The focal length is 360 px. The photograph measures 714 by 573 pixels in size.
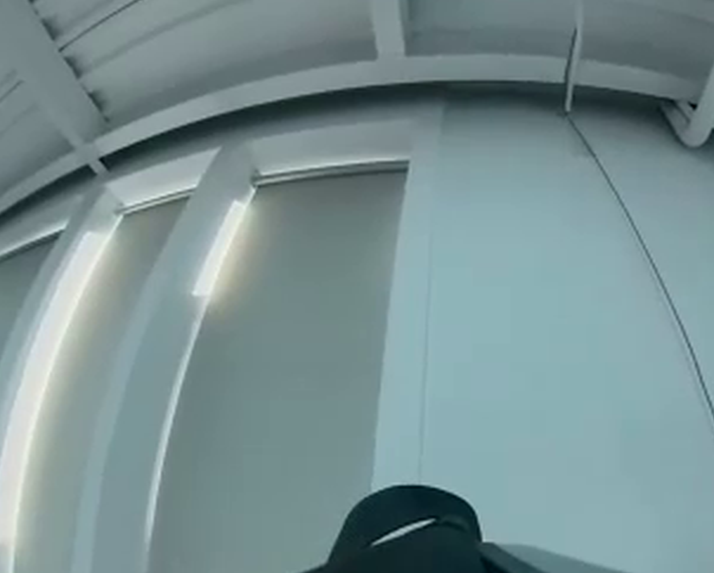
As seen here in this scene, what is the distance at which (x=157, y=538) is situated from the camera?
3.091ft

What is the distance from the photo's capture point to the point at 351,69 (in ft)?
4.771

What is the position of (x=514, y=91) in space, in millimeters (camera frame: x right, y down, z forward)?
(657, -932, 1488)

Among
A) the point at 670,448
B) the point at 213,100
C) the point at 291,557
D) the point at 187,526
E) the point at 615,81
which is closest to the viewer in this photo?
the point at 670,448

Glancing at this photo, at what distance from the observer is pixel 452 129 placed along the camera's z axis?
1.372 m

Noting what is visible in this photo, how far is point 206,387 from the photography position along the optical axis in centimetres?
119.9

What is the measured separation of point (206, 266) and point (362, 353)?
2.627 feet

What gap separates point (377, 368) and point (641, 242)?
0.872 m

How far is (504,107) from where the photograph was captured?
1.406m

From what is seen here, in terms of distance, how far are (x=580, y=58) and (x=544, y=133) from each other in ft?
1.155

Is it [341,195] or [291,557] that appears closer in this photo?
[291,557]

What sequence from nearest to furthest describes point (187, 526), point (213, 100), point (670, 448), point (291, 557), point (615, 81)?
point (670, 448), point (291, 557), point (187, 526), point (615, 81), point (213, 100)

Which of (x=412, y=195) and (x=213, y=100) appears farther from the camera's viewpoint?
(x=213, y=100)

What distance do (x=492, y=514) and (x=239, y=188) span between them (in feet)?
5.511

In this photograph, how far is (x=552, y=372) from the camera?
0.693 metres

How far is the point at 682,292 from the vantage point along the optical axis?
27.39 inches

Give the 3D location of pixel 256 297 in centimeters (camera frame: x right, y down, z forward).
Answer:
(-36.9, 3.3, 136.5)

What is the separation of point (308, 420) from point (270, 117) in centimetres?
146.1

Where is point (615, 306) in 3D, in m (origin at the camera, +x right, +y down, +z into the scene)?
(0.633, 0.026, 0.734)

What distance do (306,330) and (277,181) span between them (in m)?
0.889

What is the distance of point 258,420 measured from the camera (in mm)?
1061

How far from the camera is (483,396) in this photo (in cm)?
71.6

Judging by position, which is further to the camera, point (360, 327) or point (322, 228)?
point (322, 228)
